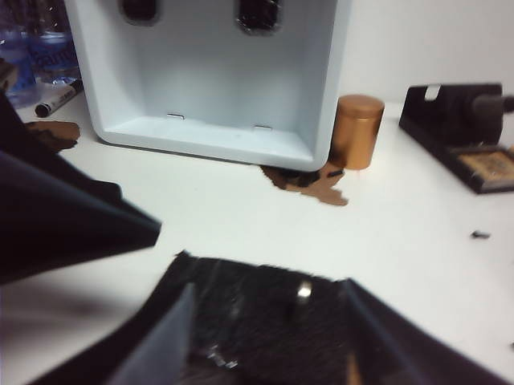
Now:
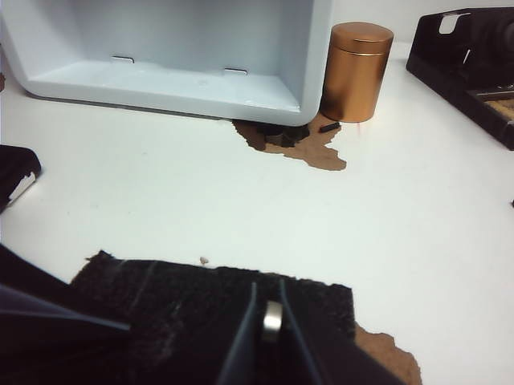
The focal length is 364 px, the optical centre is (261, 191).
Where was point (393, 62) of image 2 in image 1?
[387, 121]
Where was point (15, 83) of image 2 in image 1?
[91, 132]
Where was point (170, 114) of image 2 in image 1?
[212, 159]
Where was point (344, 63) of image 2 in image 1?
[347, 126]
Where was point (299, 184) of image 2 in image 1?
[312, 215]
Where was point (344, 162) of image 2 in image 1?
[347, 200]
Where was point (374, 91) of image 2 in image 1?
[370, 146]
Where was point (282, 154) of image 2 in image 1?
[299, 192]
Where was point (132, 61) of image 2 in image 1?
[183, 118]
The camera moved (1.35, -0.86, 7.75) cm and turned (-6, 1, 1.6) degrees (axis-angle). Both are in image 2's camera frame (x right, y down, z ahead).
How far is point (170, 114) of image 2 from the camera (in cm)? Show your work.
Same point in image 1: (212, 159)
Lens distortion: small
With the camera's turn undone = (212, 159) rotated by (6, -1, -1.6) degrees = (203, 121)
Parallax in x = 203 − 170 = 33 px
Pixels from centre = 203 − 261 = -58 px
Depth = (focal length × move right − pixels from centre × move ahead) / parallax = (364 × 1.35 − (-58) × 7.75) / 33 = (491.4 − (-449.5)) / 33 = 940.9 / 33 = 28.5 cm
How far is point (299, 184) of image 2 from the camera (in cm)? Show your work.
Same point in image 1: (312, 215)
Lens distortion: small
With the camera's turn undone = (312, 215) rotated by (6, -1, -1.6) degrees = (306, 175)
Parallax in y = 175 − 184 = -9 px, too small to triangulate
Depth by eye ≈ 23.1 cm
